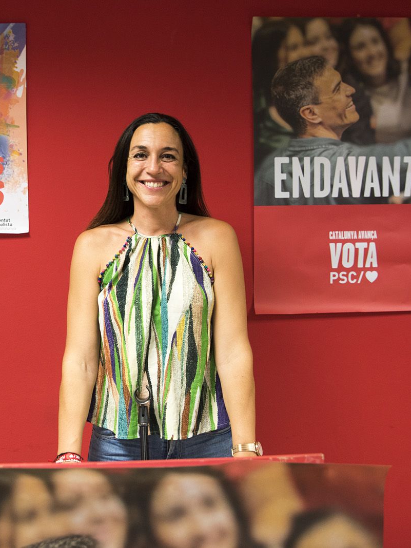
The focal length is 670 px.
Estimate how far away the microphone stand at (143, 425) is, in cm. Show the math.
Edges: (141, 389), (147, 459)
Physical size ≈ 16.2 cm
Size in pixels = √((147 − 141)² + (459 − 389)²) = 70 px
Depth = focal length × physical size / size in pixels = 670 × 16.2 / 70 = 155.1 cm
